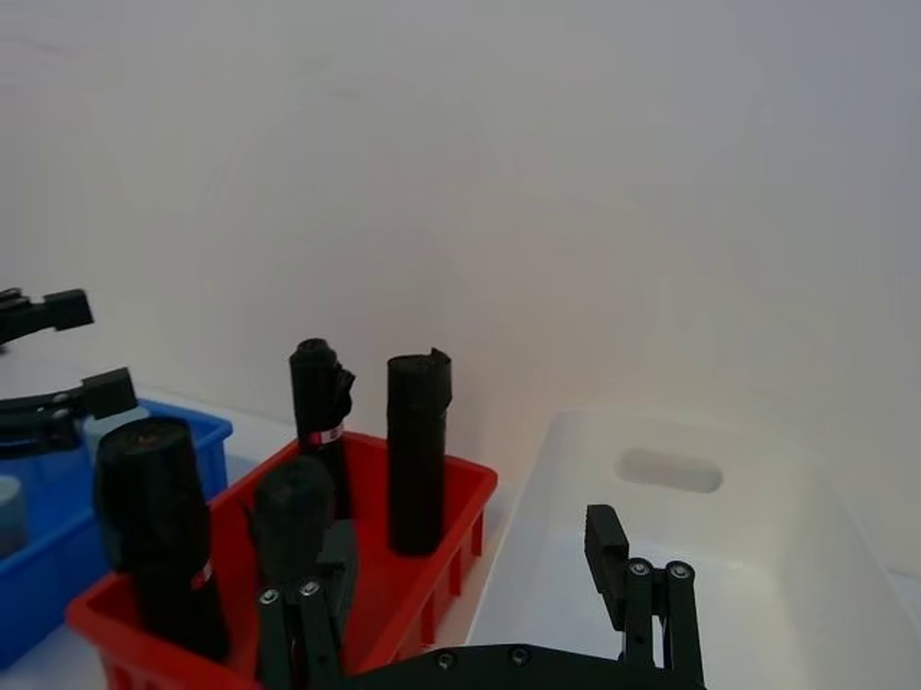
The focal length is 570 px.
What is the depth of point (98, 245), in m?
0.678
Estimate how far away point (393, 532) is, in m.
0.455
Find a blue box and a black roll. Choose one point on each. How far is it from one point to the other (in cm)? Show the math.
Blue box: at (62, 561), depth: about 37.4 cm
Black roll: at (418, 377), depth: about 40.1 cm
Difference in the image plane: about 26.5 cm
Depth difference = 40.1 - 37.4 = 2.7 cm
Distance = sqrt(difference in the image plane^2 + depth difference^2) = sqrt(26.5^2 + 2.7^2) = 26.6 cm
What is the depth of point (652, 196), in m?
0.435
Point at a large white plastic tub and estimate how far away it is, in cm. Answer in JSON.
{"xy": [800, 611], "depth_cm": 38.2}
